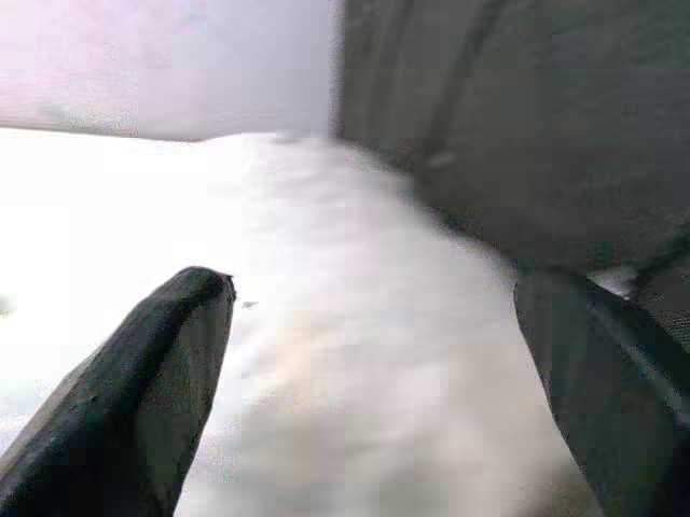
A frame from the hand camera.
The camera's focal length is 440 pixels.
larger camera distance the spot at pixel (435, 259) or the spot at pixel (443, 381): The spot at pixel (435, 259)
larger camera distance the spot at pixel (394, 351) or the spot at pixel (461, 442): The spot at pixel (394, 351)
measured depth of the spot at pixel (629, 377): 6.6 centimeters
3D distance between the spot at pixel (461, 442) and the spot at pixel (443, 381): 2.0 centimeters
